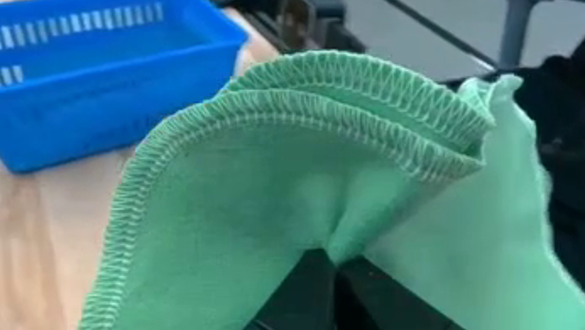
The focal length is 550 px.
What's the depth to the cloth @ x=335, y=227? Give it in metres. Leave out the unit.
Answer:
0.100
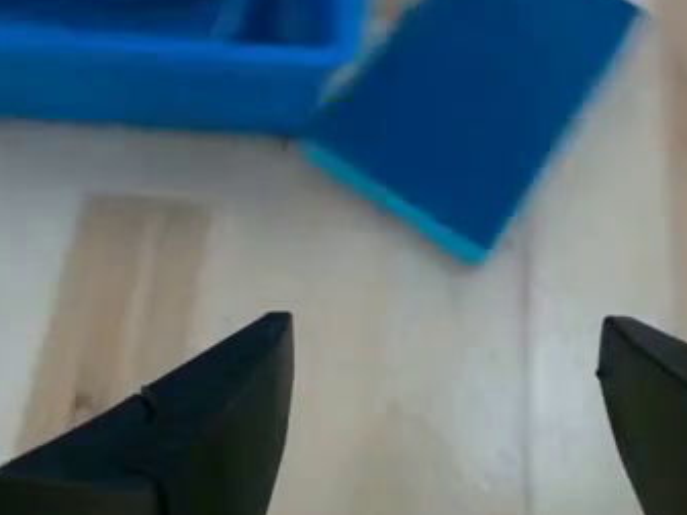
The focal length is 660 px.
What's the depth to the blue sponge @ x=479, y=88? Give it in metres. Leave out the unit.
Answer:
0.206
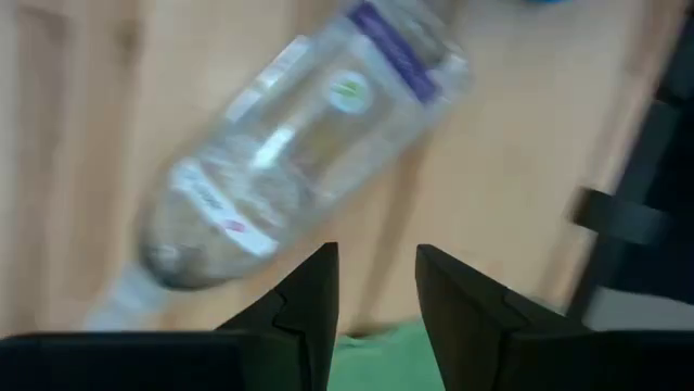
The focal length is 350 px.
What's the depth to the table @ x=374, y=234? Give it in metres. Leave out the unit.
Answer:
0.247
